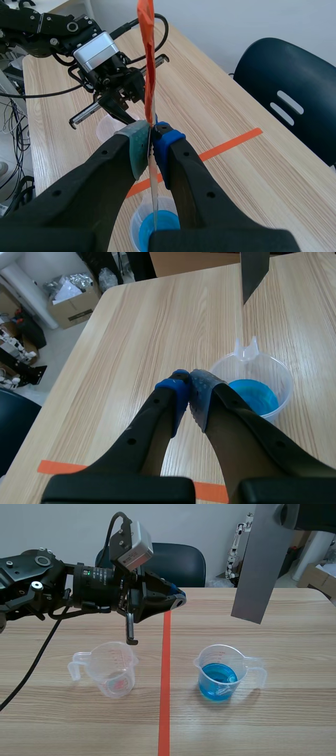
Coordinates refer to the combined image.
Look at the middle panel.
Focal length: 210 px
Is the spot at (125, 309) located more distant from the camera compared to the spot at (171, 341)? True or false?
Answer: true
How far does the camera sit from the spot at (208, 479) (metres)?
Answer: around 0.266 m
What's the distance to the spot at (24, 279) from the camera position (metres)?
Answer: around 1.849 m
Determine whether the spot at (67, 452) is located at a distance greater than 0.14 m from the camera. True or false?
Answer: true
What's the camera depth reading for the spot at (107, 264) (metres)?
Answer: around 2.054 m
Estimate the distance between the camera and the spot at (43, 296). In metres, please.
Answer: around 2.003 m
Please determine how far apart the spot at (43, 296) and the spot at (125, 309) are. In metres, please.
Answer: around 1.936 m
